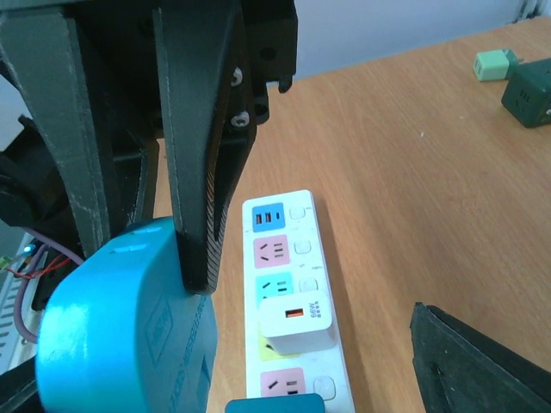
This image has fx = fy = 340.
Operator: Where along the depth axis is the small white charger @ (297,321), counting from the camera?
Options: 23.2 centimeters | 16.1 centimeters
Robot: 23.2 centimeters
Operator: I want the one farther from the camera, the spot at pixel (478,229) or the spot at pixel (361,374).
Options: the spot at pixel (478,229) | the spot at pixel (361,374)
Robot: the spot at pixel (478,229)
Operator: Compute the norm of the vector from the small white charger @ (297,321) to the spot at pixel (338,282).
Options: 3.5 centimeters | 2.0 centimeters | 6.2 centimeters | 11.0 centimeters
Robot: 11.0 centimeters
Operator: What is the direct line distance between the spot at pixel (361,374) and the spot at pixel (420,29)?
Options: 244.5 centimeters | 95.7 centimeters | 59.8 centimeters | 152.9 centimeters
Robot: 59.8 centimeters
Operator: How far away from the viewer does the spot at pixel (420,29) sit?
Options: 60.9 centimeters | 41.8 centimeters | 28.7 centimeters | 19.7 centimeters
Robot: 60.9 centimeters
